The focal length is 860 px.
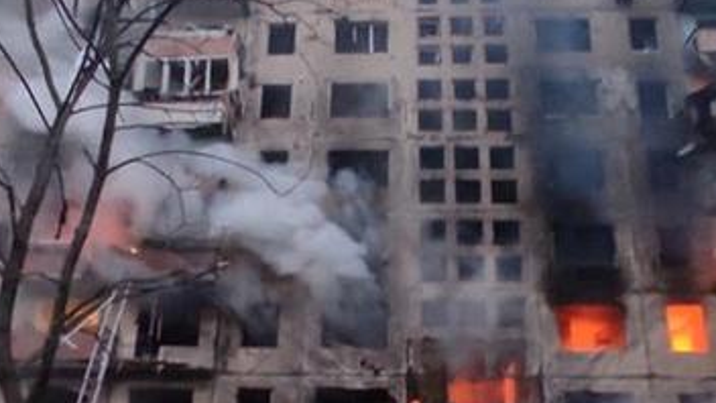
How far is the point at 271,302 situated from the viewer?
1116 inches

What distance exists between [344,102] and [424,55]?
11.8ft

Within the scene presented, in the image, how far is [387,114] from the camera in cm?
3239

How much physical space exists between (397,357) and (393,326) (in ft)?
3.92

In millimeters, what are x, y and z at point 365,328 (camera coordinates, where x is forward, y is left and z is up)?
(28428, -239, -4220)

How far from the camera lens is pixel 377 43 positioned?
113ft

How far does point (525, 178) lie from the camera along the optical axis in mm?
30598

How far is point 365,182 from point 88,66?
71.0ft

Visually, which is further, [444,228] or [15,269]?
[444,228]

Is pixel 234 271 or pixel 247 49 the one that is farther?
pixel 247 49

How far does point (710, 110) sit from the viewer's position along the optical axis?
96.3 feet

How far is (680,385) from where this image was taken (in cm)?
2642

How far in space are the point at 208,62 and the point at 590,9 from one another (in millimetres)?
14921

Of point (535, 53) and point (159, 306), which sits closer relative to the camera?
point (159, 306)

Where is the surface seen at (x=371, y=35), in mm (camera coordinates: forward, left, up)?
(34607, -529, 6501)

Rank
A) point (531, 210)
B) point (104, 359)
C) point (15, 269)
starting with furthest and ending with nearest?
point (531, 210) > point (104, 359) > point (15, 269)

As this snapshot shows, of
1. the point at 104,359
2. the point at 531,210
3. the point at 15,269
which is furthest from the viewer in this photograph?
the point at 531,210

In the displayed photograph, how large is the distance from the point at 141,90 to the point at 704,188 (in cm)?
1990

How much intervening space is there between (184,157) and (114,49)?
21.7 metres

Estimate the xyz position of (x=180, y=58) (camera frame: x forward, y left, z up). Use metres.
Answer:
(31.97, 6.47, 5.19)

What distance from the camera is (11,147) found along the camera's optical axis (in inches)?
1242

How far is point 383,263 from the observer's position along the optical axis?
29134 millimetres

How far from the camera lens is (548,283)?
28119mm
